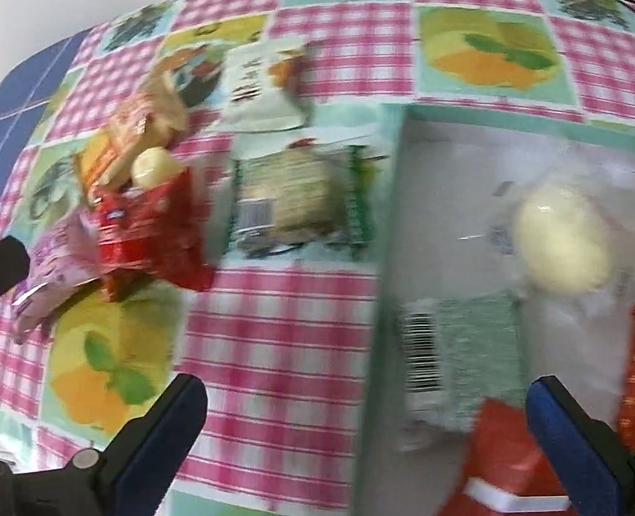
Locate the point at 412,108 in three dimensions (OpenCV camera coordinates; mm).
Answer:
(52, -84, 200)

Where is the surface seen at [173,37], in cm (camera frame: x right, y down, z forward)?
(-15.2, -22.2, 32.7)

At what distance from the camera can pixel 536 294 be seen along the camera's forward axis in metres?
0.172

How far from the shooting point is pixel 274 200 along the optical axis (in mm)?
205

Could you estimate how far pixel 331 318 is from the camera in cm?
19.4

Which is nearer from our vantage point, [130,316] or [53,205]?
[130,316]

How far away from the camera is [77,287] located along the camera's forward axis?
0.705 ft

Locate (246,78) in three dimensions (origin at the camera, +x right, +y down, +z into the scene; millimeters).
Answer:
(-53, -126, 248)

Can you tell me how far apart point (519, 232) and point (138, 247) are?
0.193 m

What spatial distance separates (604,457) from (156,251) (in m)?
0.206

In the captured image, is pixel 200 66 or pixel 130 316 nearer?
pixel 130 316

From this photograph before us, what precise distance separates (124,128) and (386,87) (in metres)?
0.188

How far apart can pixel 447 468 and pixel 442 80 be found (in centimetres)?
23.7

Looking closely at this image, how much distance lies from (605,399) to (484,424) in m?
0.078

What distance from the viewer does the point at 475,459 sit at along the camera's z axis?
128 millimetres

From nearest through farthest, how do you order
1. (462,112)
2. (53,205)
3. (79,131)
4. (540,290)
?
(540,290), (462,112), (53,205), (79,131)

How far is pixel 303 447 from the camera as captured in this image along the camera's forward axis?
17.1 cm

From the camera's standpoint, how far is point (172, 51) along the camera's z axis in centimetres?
31.6

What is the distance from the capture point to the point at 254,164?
0.714ft

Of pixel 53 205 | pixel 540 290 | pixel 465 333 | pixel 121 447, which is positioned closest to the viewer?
pixel 121 447

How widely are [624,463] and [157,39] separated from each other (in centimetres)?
45.8

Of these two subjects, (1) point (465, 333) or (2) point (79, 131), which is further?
(2) point (79, 131)

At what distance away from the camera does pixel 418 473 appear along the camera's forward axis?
15.3 cm
